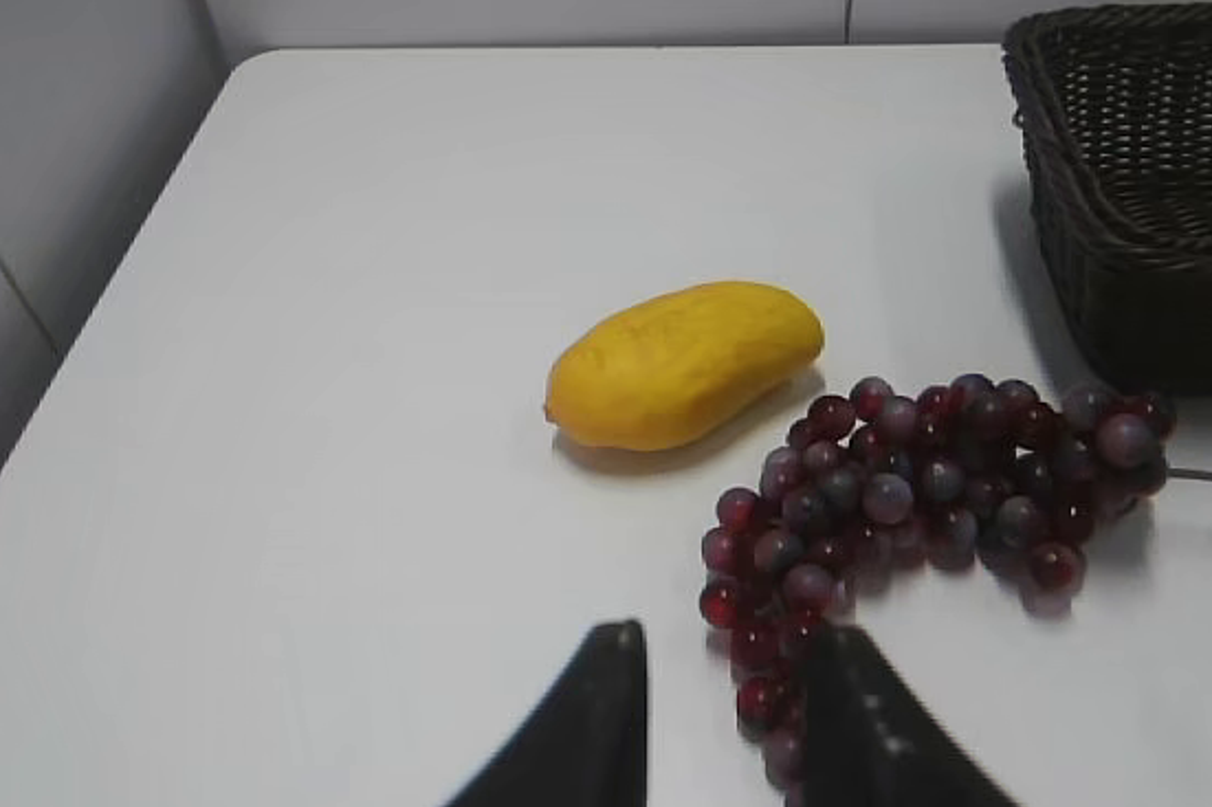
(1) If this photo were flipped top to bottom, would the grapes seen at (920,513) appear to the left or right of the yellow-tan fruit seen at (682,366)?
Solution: Right
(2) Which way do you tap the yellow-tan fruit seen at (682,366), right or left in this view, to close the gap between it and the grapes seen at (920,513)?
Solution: Right
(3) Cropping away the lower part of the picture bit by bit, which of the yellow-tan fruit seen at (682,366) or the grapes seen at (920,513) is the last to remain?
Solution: The yellow-tan fruit
